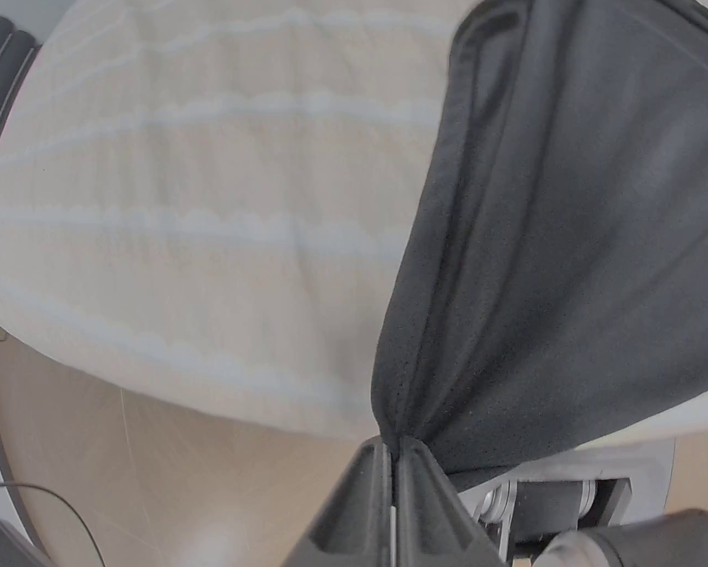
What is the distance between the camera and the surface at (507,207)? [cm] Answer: 11.9 cm.
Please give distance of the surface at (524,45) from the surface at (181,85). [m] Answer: 0.229 m.
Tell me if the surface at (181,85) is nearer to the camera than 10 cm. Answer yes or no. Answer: No.
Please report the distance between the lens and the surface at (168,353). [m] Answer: 0.156 m.
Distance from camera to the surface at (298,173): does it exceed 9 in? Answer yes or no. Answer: No.
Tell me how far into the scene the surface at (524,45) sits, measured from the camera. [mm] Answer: 121 mm.
